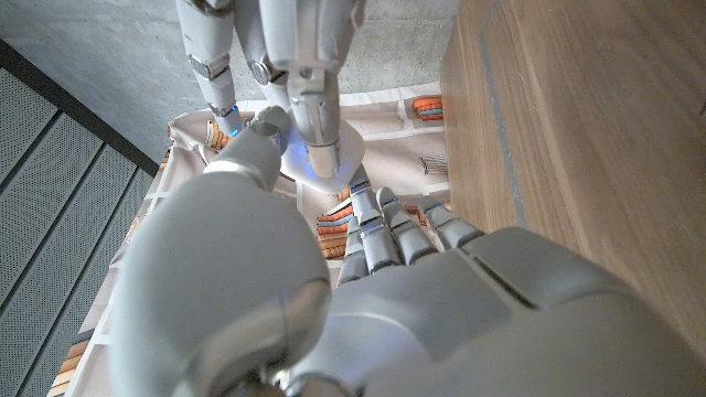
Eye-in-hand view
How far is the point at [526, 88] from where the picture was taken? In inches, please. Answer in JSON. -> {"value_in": 13.2}
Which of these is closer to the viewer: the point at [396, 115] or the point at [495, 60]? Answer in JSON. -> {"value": "point at [495, 60]"}
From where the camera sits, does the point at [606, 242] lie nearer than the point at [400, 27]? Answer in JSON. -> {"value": true}
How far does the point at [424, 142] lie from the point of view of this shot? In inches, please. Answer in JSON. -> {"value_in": 28.6}
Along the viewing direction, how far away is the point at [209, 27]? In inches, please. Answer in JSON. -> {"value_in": 4.9}
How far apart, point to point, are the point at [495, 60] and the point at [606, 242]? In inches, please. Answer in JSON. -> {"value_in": 13.6}
